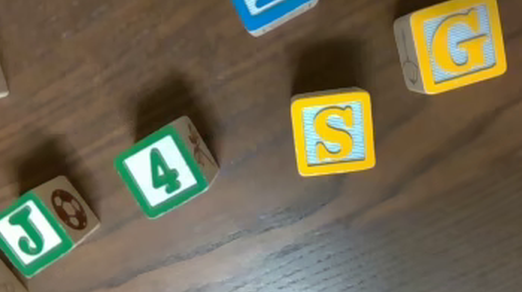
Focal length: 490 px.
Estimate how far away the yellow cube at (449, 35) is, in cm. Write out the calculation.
True span ≈ 2.9 cm
Edges: (441, 5), (463, 86)
Span in pixels = sqrt((463 - 441)^2 + (86 - 5)^2) = 84 px
Depth = focal length * true span / span in pixels = 490 * 2.9 / 84 = 16.9 cm
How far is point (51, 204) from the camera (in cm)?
20.8
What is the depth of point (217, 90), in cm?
21.4
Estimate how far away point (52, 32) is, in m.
0.212
